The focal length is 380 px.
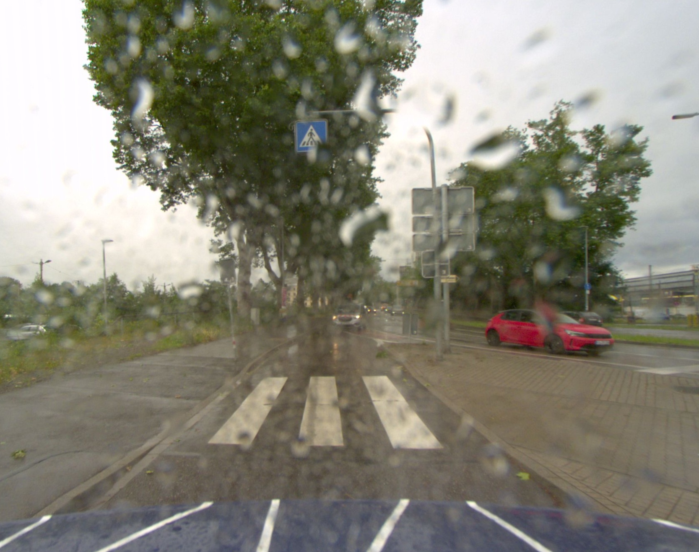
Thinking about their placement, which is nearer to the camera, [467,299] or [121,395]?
[121,395]

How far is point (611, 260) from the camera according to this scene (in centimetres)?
4463

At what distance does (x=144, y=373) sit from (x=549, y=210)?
46674mm

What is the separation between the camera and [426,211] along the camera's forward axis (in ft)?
38.0

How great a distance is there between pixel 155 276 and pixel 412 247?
2794 centimetres

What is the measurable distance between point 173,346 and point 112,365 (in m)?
3.83

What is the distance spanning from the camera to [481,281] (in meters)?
65.6

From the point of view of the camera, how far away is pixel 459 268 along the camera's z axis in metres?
74.9

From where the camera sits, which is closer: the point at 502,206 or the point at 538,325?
the point at 538,325

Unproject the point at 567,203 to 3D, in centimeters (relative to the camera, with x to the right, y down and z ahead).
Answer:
(2282, -760, 4803)

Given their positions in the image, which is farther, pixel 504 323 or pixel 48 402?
pixel 504 323

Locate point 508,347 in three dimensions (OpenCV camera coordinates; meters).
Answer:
(5.49, 2.65, 15.02)

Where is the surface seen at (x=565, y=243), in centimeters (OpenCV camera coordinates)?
(1879, -272, 3953)

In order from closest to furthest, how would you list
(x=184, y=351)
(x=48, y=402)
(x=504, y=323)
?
(x=48, y=402) < (x=184, y=351) < (x=504, y=323)

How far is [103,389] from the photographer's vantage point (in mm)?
6465

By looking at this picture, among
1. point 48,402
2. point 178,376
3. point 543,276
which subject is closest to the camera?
point 48,402

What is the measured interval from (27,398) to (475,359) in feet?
31.5

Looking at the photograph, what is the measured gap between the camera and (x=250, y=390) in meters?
7.18

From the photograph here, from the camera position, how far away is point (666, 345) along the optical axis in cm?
1694

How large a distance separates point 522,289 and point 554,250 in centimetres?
1107

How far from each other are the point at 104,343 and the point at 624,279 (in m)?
49.3

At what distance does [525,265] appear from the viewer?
55.2 metres

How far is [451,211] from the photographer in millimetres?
11667
